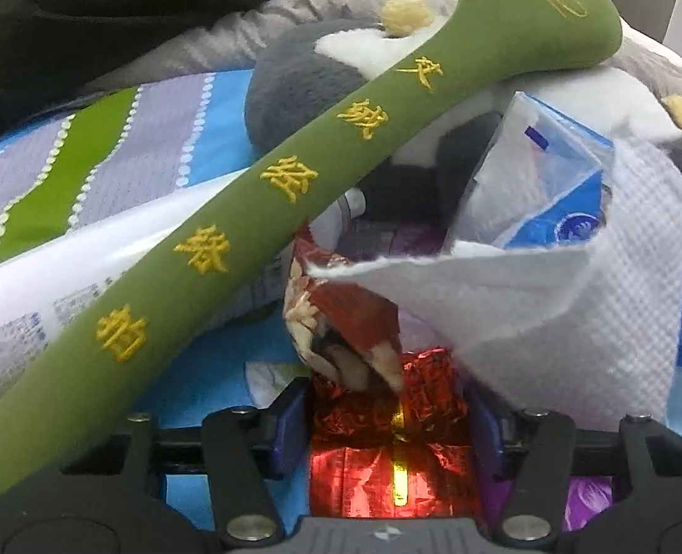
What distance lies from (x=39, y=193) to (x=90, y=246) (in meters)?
0.140

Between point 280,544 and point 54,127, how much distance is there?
1.174 ft

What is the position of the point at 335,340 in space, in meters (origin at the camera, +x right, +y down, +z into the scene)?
(-0.002, 0.019, 0.136)

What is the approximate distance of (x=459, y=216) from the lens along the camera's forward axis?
206 mm

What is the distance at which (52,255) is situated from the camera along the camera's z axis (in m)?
0.148

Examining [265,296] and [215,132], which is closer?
[265,296]

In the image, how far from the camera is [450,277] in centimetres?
11.7

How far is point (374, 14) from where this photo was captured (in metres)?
0.379

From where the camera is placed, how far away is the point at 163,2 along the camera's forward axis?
1.078 feet

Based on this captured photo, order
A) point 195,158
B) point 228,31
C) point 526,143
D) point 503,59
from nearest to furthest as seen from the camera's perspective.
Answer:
1. point 526,143
2. point 503,59
3. point 195,158
4. point 228,31

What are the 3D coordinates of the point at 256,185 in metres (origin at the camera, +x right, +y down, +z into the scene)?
(-0.028, -0.030, 0.149)

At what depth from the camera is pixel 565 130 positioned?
16.2 centimetres

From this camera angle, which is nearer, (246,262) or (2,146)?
(246,262)

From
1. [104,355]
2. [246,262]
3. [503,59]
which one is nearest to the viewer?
[104,355]

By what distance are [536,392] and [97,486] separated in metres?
0.116

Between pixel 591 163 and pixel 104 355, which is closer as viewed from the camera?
pixel 104 355

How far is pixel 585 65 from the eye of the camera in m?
0.212

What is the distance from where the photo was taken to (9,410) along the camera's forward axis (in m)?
0.114

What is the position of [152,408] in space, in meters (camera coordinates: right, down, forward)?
(-0.071, 0.048, 0.159)

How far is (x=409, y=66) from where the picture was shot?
178 mm

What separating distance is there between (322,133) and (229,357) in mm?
92

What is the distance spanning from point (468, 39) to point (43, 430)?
22.7 cm

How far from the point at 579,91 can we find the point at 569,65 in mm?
17
